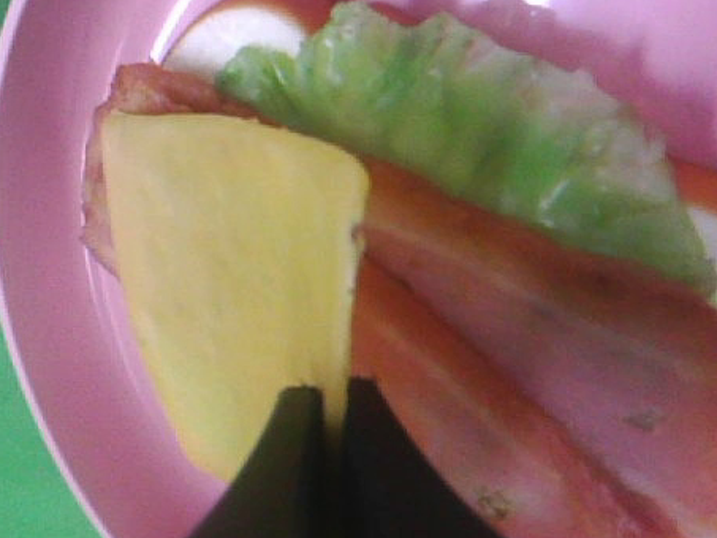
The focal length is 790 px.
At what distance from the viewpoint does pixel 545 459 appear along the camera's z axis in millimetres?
139

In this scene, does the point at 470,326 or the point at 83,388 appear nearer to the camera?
the point at 470,326

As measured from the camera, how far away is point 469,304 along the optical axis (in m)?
0.14

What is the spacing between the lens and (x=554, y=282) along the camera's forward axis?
0.421ft

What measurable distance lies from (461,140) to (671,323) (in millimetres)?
43

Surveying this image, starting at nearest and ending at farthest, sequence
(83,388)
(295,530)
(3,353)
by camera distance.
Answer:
(295,530)
(83,388)
(3,353)

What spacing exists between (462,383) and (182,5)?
3.84 inches

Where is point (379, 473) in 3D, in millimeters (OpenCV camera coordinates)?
(2, 23, 90)

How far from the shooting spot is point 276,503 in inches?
3.31

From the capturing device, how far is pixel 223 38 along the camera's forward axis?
15.4 centimetres

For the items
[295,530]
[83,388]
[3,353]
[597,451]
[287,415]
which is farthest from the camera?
[3,353]

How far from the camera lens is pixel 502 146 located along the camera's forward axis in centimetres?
13.0

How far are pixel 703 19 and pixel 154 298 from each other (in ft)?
0.36

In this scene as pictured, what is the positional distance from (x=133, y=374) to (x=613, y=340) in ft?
0.42

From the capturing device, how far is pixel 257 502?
0.277ft

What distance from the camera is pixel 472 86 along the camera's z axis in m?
0.13

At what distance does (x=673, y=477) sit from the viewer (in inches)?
5.18

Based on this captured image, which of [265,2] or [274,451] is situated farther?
[265,2]

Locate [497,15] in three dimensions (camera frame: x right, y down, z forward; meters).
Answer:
(0.025, -0.046, 0.143)

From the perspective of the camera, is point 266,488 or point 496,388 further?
point 496,388

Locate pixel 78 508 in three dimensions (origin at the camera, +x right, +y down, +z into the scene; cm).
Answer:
(-9.1, 7.8, 25.7)

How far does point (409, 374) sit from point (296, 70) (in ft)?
0.20
